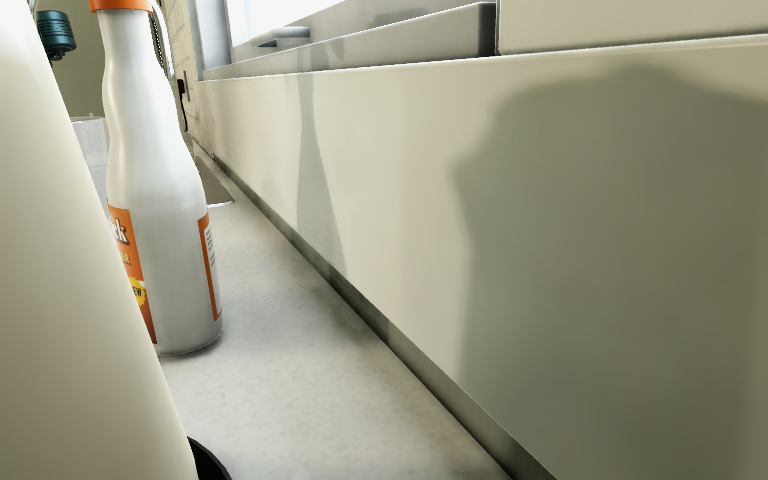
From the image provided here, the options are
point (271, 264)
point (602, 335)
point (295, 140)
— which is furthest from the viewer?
point (271, 264)

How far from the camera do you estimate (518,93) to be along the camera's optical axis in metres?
0.136

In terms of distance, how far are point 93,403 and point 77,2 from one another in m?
2.507

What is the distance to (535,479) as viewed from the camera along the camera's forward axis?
0.643 feet

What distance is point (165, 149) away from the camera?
0.934 feet

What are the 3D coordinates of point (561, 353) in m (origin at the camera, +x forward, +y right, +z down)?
(0.138, 0.050, 0.032)

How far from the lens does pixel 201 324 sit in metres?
0.310

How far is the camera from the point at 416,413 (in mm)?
251

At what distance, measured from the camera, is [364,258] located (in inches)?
10.55

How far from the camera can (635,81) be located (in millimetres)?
103

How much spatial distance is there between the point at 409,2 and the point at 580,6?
0.211 m

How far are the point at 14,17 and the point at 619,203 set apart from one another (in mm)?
136

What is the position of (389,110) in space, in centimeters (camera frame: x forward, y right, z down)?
(21.0, 0.2, -5.6)

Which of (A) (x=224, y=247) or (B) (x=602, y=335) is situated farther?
(A) (x=224, y=247)

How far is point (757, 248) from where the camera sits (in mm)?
87

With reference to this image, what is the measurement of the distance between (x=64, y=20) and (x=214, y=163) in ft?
1.225

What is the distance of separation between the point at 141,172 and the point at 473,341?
211 millimetres

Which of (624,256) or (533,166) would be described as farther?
(533,166)

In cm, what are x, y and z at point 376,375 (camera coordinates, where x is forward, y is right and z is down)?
(28.4, -0.4, 7.9)

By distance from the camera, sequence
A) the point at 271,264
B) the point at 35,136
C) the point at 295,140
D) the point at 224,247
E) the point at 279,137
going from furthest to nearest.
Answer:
1. the point at 224,247
2. the point at 271,264
3. the point at 279,137
4. the point at 295,140
5. the point at 35,136

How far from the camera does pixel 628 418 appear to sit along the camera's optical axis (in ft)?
0.393
